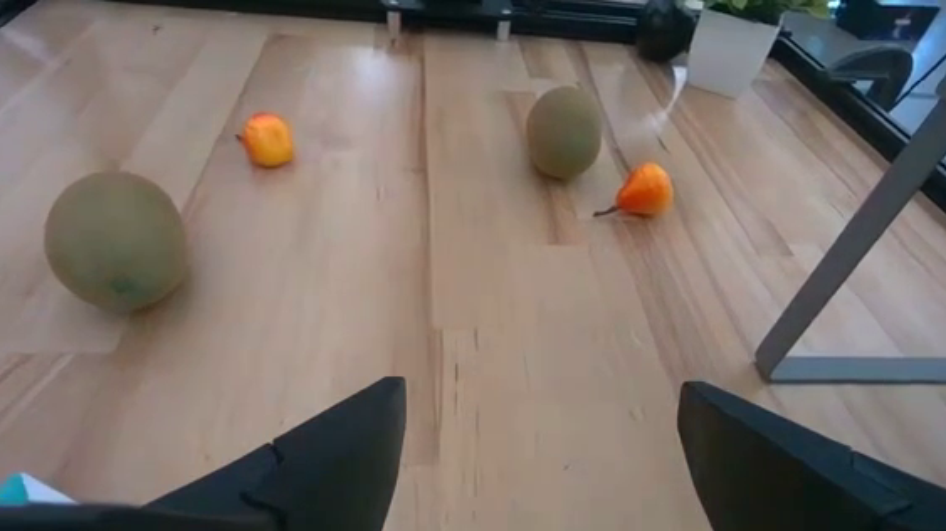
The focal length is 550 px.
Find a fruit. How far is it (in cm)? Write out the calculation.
Pixel: (113, 226)
Opposite edges: (115, 172), (115, 311)
Span in the image = 311 - 172 = 139 px
True span ≈ 6.2 cm
Distance from the camera = focal length * true span / span in the image = 550 * 6.2 / 139 = 24.5 cm
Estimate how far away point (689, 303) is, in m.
0.304
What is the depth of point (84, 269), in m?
0.224
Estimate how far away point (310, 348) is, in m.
0.252
